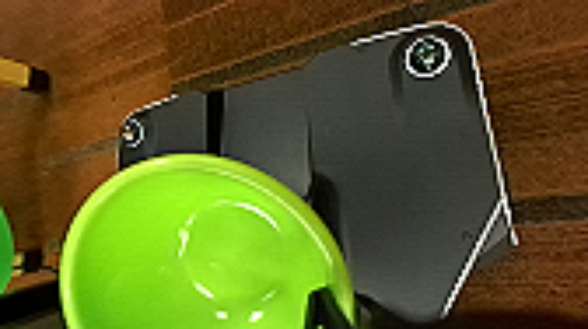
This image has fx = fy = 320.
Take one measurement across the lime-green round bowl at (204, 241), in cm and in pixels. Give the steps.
Actual span ≈ 11.6 cm
Edges: (68, 241), (330, 241)
Span in pixels = 330 - 68 = 262 px
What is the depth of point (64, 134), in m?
1.146
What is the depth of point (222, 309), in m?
0.164
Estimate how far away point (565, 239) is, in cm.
55.6
